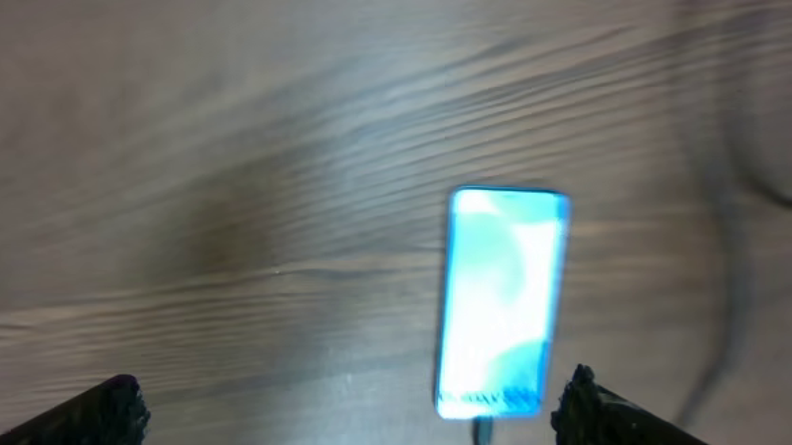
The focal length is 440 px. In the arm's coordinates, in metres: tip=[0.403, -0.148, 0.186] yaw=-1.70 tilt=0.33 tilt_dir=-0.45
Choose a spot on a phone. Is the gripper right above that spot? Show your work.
Phone: pixel (507, 221)
Going straight down, the gripper lands at: (325, 255)
Error right in the image: about 0.117 m
Error up in the image: about 0.022 m
Image right, in the arm's axes = (cos(yaw), sin(yaw)) = (cos(-1.70), sin(-1.70)) = (-0.129, -0.992)
Image up, in the arm's axes = (-sin(yaw), cos(yaw)) = (0.992, -0.129)
Move = error right * image right + error up * image up = 0.117 * (-0.129, -0.992) + 0.022 * (0.992, -0.129) = (0.007, -0.119) m
Target = tip + move = (0.403, -0.148) + (0.007, -0.119) = (0.410, -0.267) m
Length of the move = sqrt(0.007^2 + (-0.119)^2) = 0.119 m
Lined up (within 0.02 m)? 0.119 >= 0.02, so no
